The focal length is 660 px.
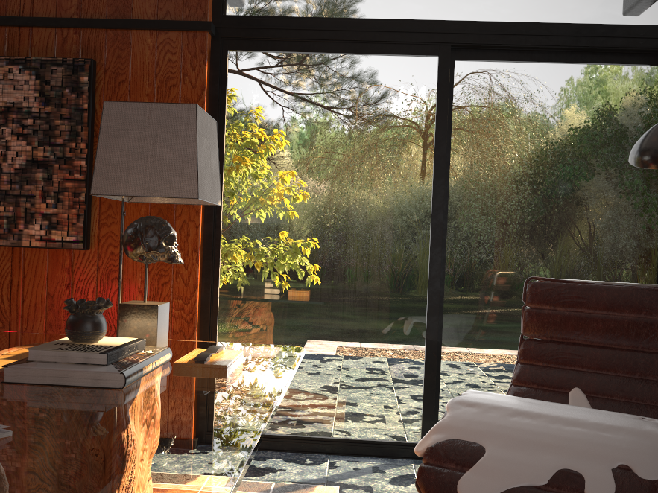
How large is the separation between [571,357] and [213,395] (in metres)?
1.57

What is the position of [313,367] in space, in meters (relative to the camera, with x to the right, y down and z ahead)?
(-0.07, 0.57, 3.09)

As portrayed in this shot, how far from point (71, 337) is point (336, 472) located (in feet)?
5.12

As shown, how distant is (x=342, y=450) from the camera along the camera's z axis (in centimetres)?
307

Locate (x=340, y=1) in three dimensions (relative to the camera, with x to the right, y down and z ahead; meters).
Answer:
(0.05, -1.13, 3.09)

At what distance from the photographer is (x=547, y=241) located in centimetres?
309

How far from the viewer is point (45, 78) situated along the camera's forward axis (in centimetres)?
299

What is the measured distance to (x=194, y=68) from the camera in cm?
303

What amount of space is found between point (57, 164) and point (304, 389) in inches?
60.3

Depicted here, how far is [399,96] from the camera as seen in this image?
307 centimetres

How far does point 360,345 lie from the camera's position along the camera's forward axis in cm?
308

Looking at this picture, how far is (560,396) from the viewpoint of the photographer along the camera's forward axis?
7.85 feet

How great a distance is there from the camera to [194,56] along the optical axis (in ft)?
9.96

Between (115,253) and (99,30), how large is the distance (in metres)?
1.03

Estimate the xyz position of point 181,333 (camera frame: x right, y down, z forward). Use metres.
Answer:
(-0.68, 0.40, 3.04)

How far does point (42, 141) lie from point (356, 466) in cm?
204

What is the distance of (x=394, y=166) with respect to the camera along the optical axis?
307 centimetres

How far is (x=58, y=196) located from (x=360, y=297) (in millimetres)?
1456
